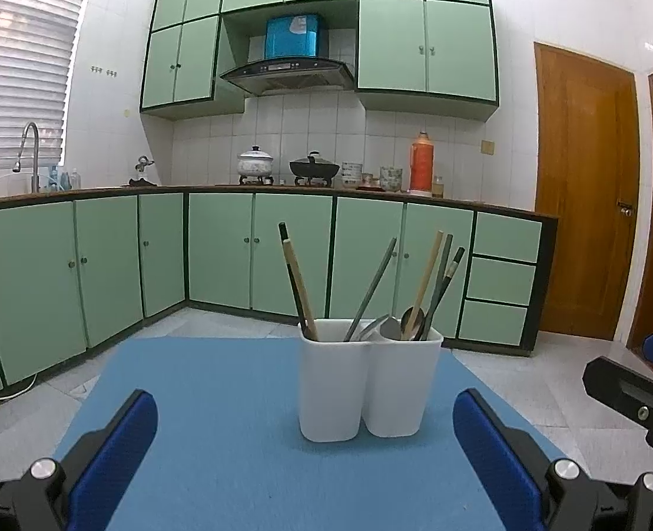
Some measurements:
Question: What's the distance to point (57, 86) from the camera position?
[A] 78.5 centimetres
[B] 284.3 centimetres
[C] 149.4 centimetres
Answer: [C] 149.4 centimetres

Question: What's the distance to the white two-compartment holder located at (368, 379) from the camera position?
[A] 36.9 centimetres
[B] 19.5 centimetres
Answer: [A] 36.9 centimetres

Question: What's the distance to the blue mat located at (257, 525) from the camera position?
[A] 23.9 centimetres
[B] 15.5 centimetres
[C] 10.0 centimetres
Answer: [A] 23.9 centimetres

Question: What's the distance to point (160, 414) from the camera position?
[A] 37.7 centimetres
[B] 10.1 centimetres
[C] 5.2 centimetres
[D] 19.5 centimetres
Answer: [A] 37.7 centimetres

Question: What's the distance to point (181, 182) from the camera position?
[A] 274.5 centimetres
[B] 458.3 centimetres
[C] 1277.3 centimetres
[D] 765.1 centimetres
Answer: [A] 274.5 centimetres

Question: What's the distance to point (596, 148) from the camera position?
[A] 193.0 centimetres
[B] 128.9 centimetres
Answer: [A] 193.0 centimetres

